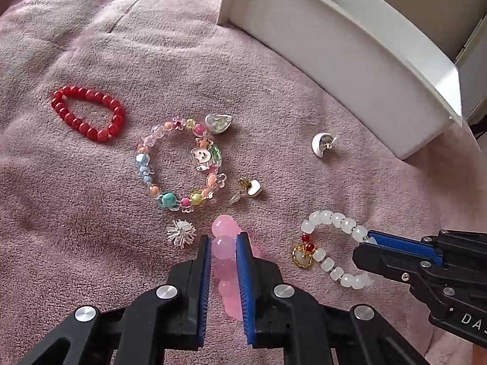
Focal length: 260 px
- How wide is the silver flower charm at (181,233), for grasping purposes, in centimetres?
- 2.0 cm.
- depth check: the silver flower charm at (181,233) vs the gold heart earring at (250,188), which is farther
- The gold heart earring.
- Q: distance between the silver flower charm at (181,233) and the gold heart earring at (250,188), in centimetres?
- 6.5 cm.
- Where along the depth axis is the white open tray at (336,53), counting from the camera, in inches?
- 8.9 in.
